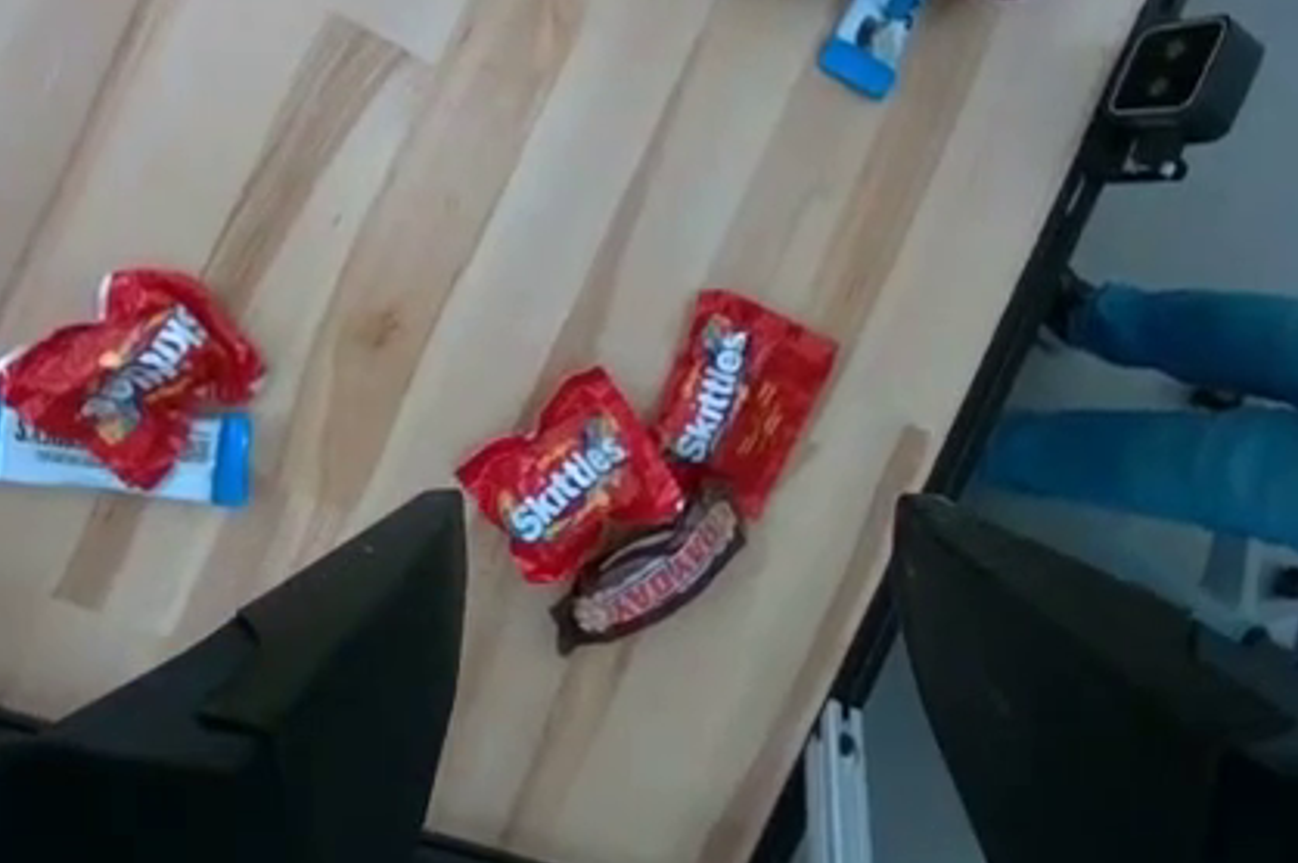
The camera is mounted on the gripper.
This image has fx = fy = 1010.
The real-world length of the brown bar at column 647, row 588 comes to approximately 87 mm.
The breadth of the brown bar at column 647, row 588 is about 34 mm.
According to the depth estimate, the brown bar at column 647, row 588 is 393 mm from the camera.
